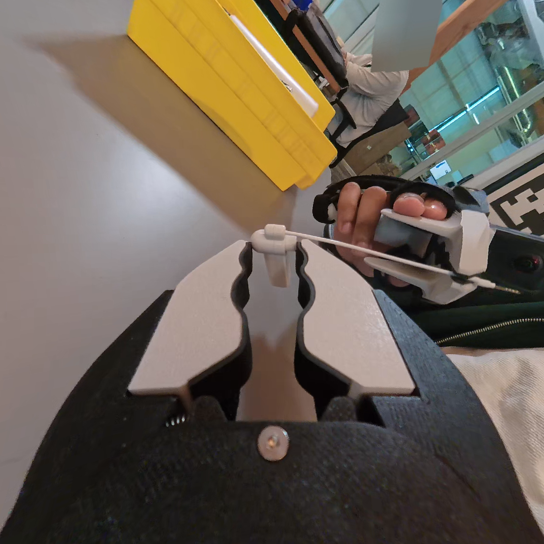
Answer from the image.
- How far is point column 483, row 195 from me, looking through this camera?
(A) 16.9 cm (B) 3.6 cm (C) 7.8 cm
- (A) 16.9 cm
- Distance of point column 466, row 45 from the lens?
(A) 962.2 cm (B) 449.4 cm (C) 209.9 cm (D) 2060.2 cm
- (B) 449.4 cm
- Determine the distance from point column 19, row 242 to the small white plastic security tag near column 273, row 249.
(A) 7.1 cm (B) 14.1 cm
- (B) 14.1 cm
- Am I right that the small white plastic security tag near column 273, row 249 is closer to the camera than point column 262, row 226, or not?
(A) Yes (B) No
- (A) Yes
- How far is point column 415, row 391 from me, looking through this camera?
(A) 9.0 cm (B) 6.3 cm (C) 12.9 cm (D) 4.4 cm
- (B) 6.3 cm
